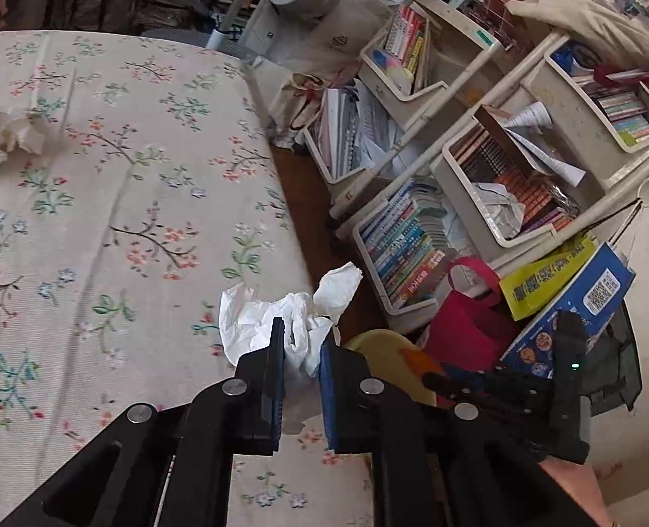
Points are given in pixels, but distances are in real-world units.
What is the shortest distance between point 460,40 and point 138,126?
929mm

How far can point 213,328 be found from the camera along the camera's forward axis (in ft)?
0.512

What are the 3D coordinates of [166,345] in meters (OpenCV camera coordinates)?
(-0.078, 0.042, 0.137)

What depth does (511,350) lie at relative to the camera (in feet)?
1.595

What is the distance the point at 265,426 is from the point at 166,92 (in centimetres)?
27.8

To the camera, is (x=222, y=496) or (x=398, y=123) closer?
(x=222, y=496)

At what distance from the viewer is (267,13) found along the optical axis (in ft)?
2.787

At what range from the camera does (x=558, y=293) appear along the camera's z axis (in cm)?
40.7

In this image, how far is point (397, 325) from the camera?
751 millimetres

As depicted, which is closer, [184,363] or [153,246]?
[184,363]

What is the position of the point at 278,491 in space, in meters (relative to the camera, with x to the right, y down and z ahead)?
(-0.020, 0.118, 0.126)

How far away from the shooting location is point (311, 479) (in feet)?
0.453

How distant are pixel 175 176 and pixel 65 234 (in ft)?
0.285

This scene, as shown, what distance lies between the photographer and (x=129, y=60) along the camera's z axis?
8.39 inches

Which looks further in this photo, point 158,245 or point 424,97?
point 424,97

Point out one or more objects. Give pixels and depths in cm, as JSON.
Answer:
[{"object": "bin", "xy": [379, 350], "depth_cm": 52.4}, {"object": "floral table", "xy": [97, 234], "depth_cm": 14.0}, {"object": "crumpled white tissue", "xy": [289, 318], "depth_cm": 11.8}]

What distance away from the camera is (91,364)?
0.360 feet

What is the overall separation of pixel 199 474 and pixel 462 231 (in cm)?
92.5
